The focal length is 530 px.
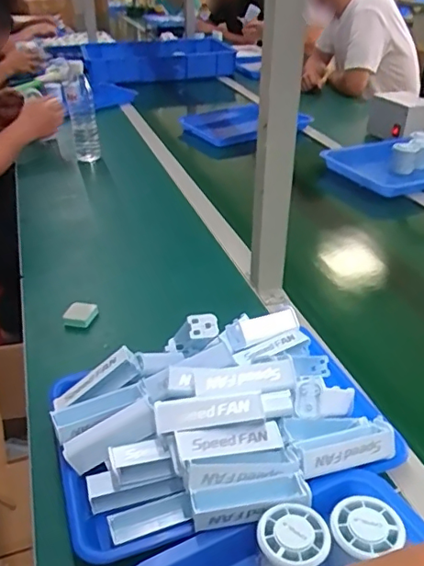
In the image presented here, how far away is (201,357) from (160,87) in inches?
75.03

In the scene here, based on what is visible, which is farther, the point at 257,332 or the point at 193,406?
the point at 257,332

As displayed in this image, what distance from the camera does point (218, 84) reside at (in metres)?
2.253

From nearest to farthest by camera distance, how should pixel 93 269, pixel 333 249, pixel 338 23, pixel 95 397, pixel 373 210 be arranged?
pixel 95 397
pixel 93 269
pixel 373 210
pixel 338 23
pixel 333 249

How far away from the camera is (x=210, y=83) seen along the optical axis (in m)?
2.253

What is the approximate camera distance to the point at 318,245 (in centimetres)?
263.7

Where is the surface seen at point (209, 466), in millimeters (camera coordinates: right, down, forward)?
(-2, 159, 452)

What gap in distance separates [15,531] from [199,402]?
50.3 cm

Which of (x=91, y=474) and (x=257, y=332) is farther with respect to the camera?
(x=257, y=332)

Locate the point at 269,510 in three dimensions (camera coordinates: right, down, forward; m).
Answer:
(0.048, 0.190, 0.435)

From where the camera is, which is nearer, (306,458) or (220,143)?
(306,458)

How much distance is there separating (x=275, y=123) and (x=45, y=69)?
1713 millimetres

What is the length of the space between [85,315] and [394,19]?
1605 mm

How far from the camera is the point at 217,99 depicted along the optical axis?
234.7cm

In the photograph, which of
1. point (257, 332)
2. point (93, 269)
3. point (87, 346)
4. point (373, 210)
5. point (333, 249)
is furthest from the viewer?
point (333, 249)

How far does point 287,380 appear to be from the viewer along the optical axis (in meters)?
0.521

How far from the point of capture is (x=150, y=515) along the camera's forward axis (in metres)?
0.475

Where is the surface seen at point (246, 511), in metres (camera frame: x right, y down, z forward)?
(0.029, 0.191, 0.435)

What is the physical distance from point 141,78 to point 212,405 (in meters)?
1.995

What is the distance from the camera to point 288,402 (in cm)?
51.5

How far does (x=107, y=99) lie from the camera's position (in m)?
1.927

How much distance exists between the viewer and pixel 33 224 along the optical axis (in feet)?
3.389

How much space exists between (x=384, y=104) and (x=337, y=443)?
1.278 m
